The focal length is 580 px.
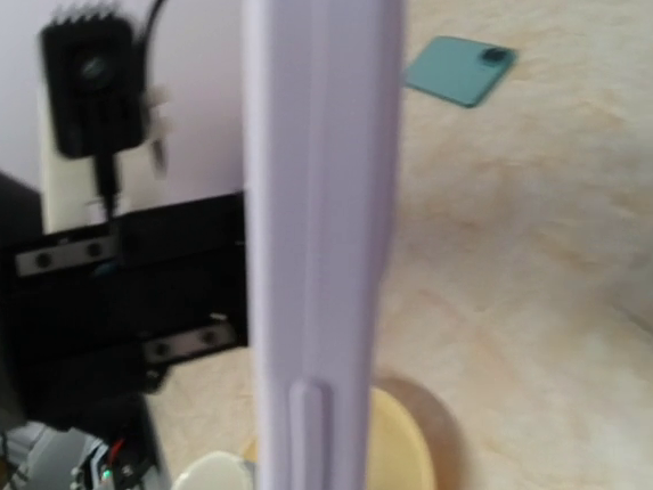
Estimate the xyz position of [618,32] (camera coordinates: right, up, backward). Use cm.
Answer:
(24.4, 17.7, -44.3)

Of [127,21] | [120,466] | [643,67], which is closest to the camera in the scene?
[127,21]

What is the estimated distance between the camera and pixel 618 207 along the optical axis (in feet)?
1.180

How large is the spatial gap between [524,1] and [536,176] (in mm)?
247

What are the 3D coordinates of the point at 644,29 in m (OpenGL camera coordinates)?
(0.258, 0.175, -0.423)

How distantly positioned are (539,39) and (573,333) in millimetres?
306

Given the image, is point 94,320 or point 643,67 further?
point 643,67

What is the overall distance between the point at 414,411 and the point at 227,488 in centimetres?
13.6

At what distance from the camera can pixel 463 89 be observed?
544 mm

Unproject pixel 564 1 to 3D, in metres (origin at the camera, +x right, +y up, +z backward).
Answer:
(0.230, 0.234, -0.515)

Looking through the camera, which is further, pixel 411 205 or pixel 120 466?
pixel 120 466

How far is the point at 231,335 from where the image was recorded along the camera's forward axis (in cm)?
23.3

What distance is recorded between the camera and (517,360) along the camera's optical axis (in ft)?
1.160

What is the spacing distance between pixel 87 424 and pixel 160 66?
0.460 metres

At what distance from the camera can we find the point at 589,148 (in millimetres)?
403

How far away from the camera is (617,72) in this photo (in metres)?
0.422

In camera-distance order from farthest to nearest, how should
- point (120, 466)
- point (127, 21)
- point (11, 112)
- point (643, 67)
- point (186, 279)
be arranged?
point (11, 112)
point (120, 466)
point (643, 67)
point (186, 279)
point (127, 21)

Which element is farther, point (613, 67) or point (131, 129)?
point (613, 67)

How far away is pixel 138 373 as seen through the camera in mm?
207

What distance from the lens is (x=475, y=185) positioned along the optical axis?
470mm

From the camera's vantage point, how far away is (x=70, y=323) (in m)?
0.201

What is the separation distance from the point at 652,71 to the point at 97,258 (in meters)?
0.403

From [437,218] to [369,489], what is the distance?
0.225 metres
